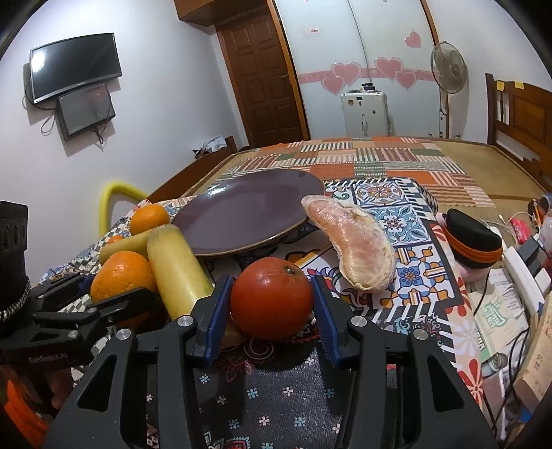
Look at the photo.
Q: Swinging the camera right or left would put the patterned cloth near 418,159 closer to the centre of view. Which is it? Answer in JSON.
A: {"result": "right"}
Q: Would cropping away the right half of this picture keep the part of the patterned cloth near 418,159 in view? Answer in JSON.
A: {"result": "no"}
